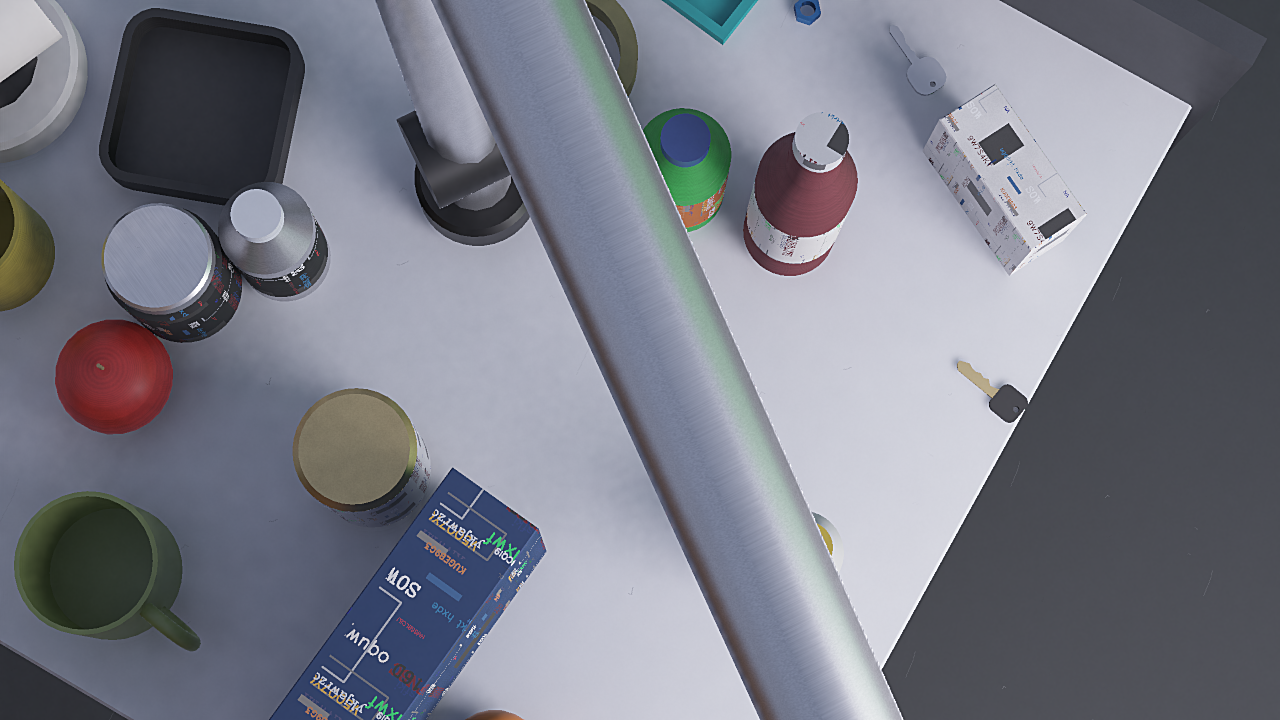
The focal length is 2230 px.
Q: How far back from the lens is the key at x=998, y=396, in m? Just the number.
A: 1.44
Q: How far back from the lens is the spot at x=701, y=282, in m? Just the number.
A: 0.74
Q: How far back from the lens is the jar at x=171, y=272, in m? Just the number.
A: 1.34
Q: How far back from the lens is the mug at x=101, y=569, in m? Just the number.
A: 1.41
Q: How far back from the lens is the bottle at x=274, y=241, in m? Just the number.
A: 1.34
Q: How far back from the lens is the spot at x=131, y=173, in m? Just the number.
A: 1.43
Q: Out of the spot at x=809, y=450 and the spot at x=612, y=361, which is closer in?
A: spot at x=612, y=361
